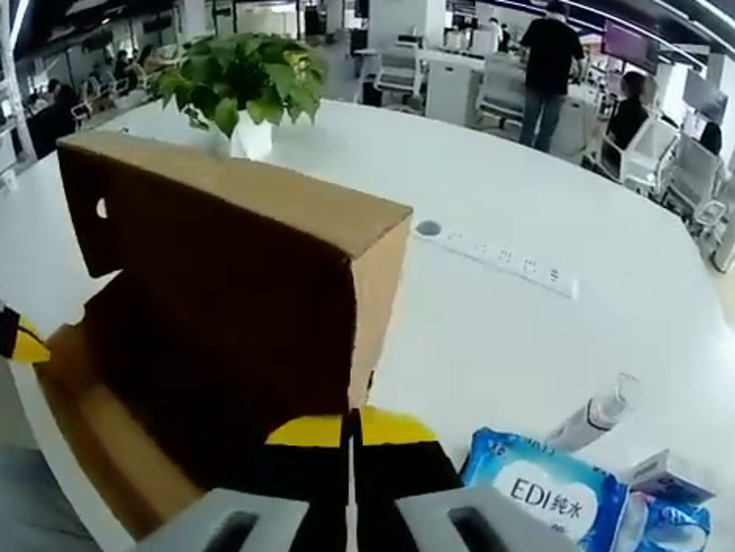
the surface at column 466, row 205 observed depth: 57 cm
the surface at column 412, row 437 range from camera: 9 cm
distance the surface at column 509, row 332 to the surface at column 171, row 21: 745 cm
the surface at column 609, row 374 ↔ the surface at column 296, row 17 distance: 680 cm
